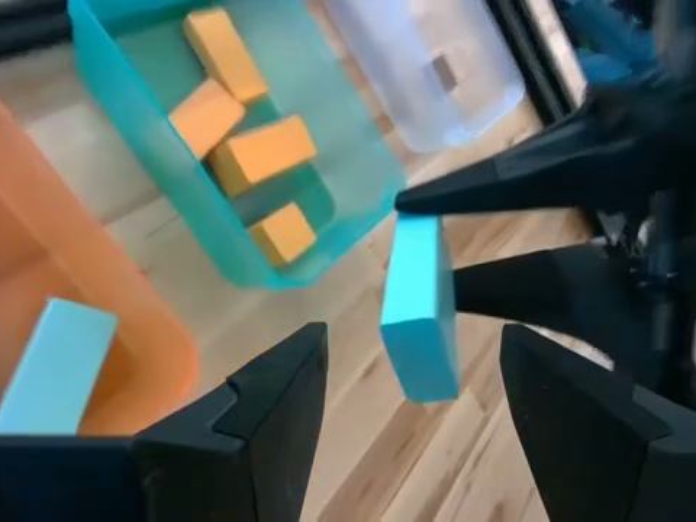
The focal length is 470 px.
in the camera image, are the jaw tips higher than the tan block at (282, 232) no
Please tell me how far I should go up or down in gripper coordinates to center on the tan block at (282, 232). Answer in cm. 2.6 centimetres down
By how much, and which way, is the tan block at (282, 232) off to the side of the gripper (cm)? 7.2 centimetres to the left
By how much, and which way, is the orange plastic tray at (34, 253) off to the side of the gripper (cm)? 18.4 centimetres to the left
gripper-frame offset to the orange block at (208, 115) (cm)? 11.8 centimetres to the left, then 4.4 centimetres up, then 20.7 centimetres forward
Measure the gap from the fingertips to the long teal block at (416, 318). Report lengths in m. 0.008 metres
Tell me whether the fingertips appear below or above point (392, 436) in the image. above
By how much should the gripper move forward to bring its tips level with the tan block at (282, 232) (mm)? 187 millimetres
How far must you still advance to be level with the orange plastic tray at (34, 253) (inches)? 4.9 inches
